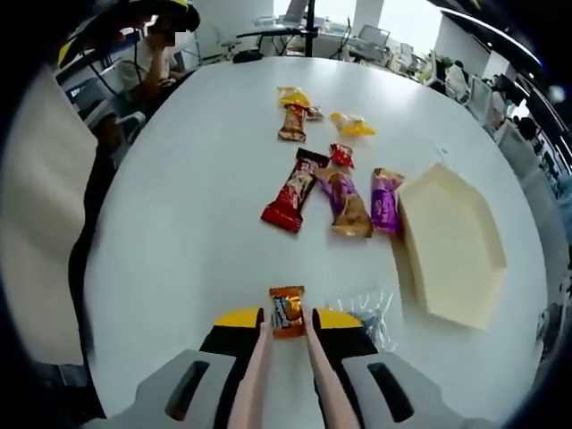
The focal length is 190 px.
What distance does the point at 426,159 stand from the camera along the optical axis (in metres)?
0.234

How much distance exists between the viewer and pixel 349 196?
6.23 inches

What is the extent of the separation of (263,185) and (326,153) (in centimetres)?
9.1

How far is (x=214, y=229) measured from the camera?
17.1 centimetres

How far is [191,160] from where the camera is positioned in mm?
213

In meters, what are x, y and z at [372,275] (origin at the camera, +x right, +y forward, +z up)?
(0.074, 0.154, -0.049)

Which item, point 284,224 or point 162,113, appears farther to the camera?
point 162,113

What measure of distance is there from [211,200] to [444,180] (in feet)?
0.974

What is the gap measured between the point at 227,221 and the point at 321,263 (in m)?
0.095

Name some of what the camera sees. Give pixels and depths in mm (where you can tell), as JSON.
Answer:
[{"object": "small orange candy", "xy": [286, 311], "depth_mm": 134}, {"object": "white table", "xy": [179, 224], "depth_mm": 171}, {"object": "red bar", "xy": [287, 201], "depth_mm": 173}, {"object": "cream hexagonal tray", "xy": [450, 254], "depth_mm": 158}, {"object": "clear wrapper", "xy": [367, 313]}]

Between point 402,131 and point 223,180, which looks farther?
point 402,131

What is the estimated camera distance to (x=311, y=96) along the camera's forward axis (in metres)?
0.297

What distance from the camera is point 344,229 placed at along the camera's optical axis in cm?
15.5

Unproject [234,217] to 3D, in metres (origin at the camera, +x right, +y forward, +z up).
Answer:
(-0.053, 0.177, 0.003)

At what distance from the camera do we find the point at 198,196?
0.187 meters

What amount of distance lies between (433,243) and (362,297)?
0.106 meters

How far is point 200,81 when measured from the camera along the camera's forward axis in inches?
14.05

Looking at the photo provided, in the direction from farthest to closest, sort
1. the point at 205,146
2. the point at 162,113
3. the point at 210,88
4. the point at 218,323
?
1. the point at 210,88
2. the point at 162,113
3. the point at 205,146
4. the point at 218,323
